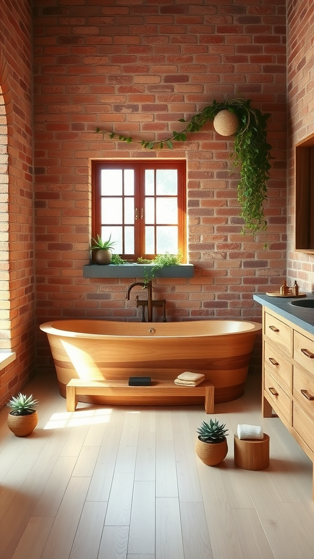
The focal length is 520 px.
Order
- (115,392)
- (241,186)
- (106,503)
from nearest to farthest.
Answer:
(106,503) → (115,392) → (241,186)

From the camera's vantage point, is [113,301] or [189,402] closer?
[189,402]

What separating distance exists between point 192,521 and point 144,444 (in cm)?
98

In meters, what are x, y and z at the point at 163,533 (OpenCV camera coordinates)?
(0.03, 1.11, 2.25)

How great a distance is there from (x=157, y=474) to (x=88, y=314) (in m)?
2.32

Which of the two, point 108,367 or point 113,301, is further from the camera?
point 113,301

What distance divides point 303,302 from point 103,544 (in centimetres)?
201

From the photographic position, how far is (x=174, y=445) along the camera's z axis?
10.8 feet

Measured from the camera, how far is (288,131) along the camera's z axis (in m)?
4.76

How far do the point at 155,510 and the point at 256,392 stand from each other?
2.17 meters

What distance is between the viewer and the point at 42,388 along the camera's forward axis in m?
4.53

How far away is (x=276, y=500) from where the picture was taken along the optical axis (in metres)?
2.55

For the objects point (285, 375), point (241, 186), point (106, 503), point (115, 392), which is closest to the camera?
point (106, 503)

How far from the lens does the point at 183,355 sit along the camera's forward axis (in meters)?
4.03

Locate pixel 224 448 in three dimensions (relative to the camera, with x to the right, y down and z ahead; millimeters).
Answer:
(386, 959, 2936)

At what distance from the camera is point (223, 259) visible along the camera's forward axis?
4.89 meters

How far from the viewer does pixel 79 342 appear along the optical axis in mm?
4051

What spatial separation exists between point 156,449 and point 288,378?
3.05 ft

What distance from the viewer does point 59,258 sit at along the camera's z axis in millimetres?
4918

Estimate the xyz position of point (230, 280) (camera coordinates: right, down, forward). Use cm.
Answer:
(70, 1, 490)

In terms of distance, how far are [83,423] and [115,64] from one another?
3225mm

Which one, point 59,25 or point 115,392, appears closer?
point 115,392

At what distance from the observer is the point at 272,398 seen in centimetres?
351
